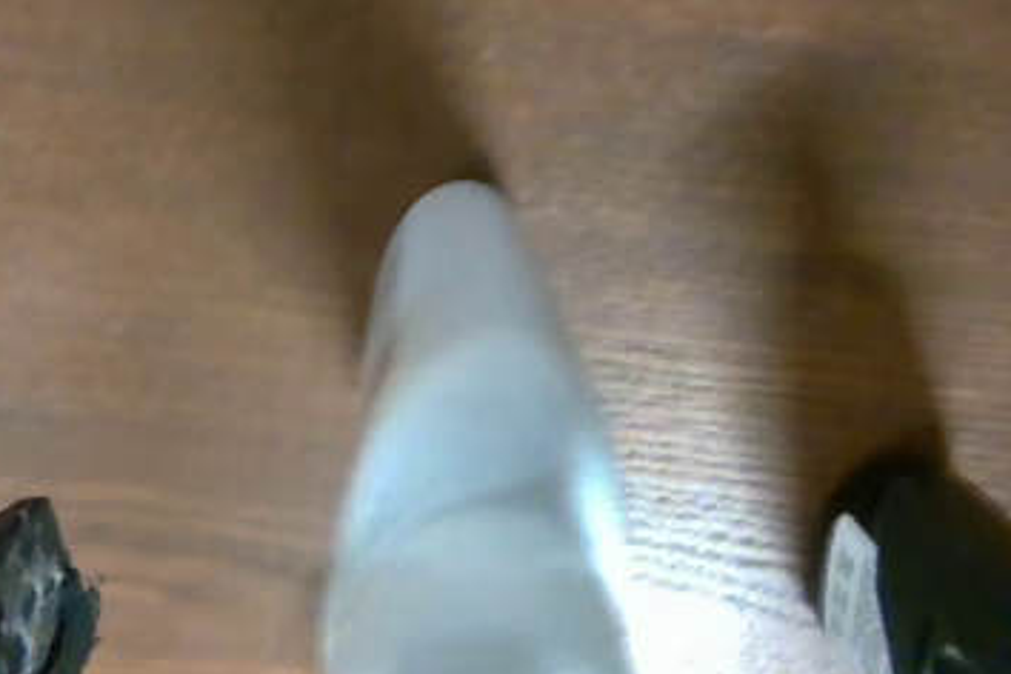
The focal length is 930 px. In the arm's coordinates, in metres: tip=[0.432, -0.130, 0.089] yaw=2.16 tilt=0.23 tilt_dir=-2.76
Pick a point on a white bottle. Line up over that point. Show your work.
White bottle: pixel (472, 618)
Spot straight below the gripper: (432, 550)
Error right in the image ≈ 0.004 m
Error up in the image ≈ -0.004 m
Image right, in the arm's axes = (cos(yaw), sin(yaw)) = (cos(2.16), sin(2.16)) = (-0.556, 0.831)
Image up, in the arm's axes = (-sin(yaw), cos(yaw)) = (-0.831, -0.556)
Move = error right × image right + error up × image up = 0.004 × (-0.556, 0.831) + (-0.004) × (-0.831, -0.556) = (0.001, 0.006) m
New position = tip + move = (0.432, -0.130) + (0.001, 0.006) = (0.433, -0.124) m
Length of the move = √(0.001² + 0.006²) = 0.006 m
Lined up before moving (within 0.02 m)? 0.006 < 0.02, so yes
